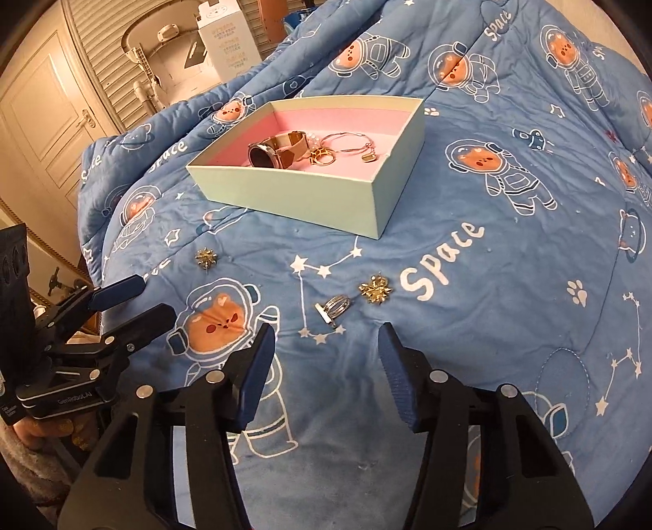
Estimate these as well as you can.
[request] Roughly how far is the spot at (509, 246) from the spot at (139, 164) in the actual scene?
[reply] 0.463 m
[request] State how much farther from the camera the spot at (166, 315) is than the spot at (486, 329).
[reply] 0.021 m
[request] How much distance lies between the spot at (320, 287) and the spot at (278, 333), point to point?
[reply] 0.038 m
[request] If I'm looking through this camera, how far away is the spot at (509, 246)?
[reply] 0.136 m
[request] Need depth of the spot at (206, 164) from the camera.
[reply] 0.235 m
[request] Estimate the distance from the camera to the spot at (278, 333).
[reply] 0.141 m
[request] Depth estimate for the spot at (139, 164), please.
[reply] 0.289 m
